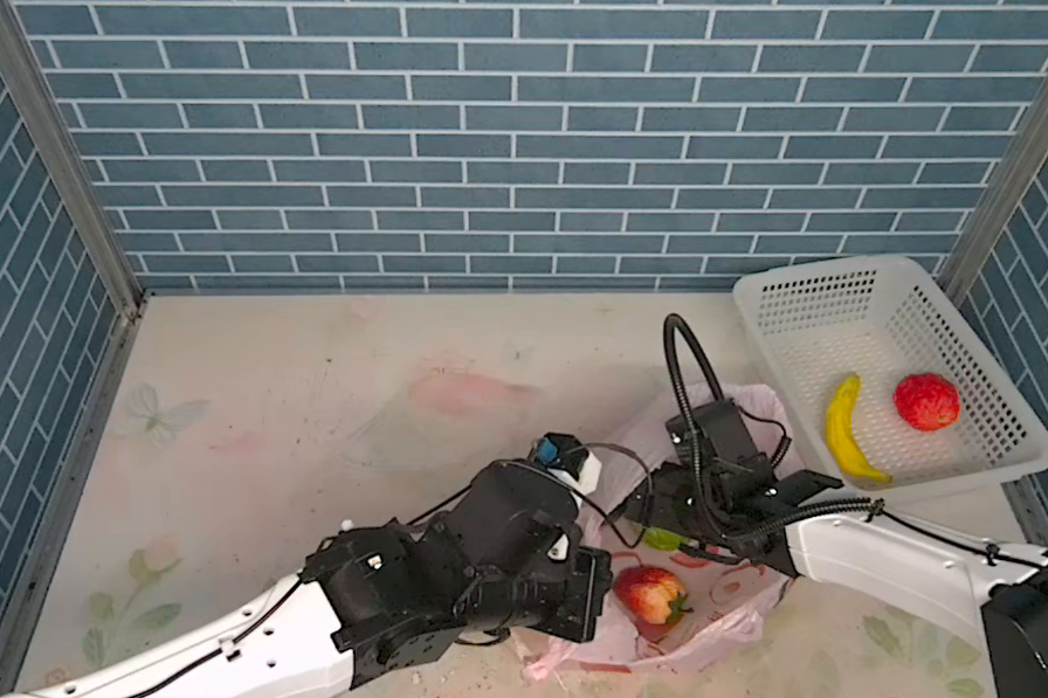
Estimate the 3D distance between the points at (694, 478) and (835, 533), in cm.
13.9
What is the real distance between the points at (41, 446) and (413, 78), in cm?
64.0
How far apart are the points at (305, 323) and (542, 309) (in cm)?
33.7
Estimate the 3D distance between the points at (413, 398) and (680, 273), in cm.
43.7
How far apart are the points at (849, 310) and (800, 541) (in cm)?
63.5
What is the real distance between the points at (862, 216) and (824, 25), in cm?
30.4
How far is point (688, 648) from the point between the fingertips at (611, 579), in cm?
9.0
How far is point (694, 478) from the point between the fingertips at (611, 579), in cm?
11.0
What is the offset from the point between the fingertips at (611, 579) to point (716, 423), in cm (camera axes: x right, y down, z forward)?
9.0, -13.0, 0.6
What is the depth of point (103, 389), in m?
1.192
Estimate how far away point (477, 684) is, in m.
0.882
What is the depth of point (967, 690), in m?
0.885
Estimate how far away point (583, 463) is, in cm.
66.9
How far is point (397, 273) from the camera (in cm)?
125.9
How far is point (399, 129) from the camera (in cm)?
107.0
